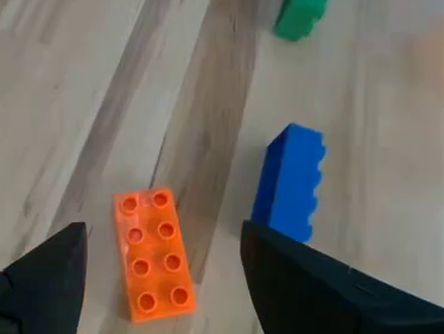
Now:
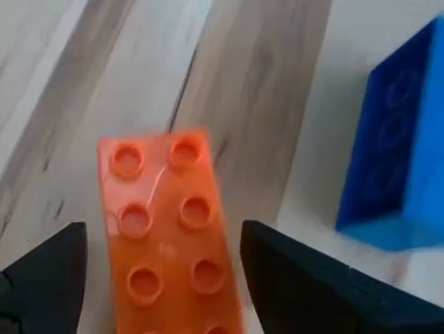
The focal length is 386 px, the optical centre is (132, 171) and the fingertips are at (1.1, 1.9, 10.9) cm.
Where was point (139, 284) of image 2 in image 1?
[138, 268]
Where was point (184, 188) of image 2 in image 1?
[160, 219]
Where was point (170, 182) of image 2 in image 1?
[152, 216]
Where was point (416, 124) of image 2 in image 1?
[276, 182]
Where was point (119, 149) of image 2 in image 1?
[124, 199]
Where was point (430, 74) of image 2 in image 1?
[284, 155]
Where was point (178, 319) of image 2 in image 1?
[158, 284]
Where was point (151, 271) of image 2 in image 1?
[144, 261]
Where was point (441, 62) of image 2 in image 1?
[290, 149]
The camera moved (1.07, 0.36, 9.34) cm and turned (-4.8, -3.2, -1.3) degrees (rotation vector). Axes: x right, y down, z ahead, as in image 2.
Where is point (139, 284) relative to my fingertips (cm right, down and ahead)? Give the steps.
In image 1: (138, 268)
Lens distortion: small
With the camera's turn undone = (138, 268) rotated by (4.8, 3.2, 1.3) degrees = (158, 235)
Disparity in y = 235 - 284 = -49 px
Pixels from centre = 235 - 171 = 64 px
Depth = (focal length * move down - pixels from centre * move ahead) / disparity = (386 * 0.36 - 64 * 9.34) / (-49) = (138.96 - 597.76) / (-49) = -458.8 / (-49) = 9.4 cm
Right of the camera = (x - centre x) * depth / focal length = (139 - 132) * 9.4 / 386 = 0.2 cm
Down from the camera = (y - centre y) * depth / focal length = (284 - 171) * 9.4 / 386 = 2.8 cm
From the fingertips = (right, down, depth) - fingertips = (0.2, 2.8, 9.4) - (1.1, 1.9, 10.9) = (-0.9, 0.9, -1.5) cm
Between the fingers? yes
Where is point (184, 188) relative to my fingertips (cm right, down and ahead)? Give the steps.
In image 1: (160, 219)
Lens distortion: small
With the camera's turn undone = (160, 219) rotated by (4.8, 3.2, 1.3) degrees = (181, 187)
Disparity in x = 181 - 184 = -3 px, too small to triangulate
Depth by eye: about 10.2 cm
Right of the camera = (x - centre x) * depth / focal length = (184 - 132) * 10.2 / 386 = 1.4 cm
Down from the camera = (y - centre y) * depth / focal length = (188 - 171) * 10.2 / 386 = 0.4 cm
From the fingertips = (right, down, depth) - fingertips = (1.4, 0.4, 10.2) - (1.1, 1.9, 10.9) = (0.3, -1.5, -0.7) cm
Between the fingers? maybe
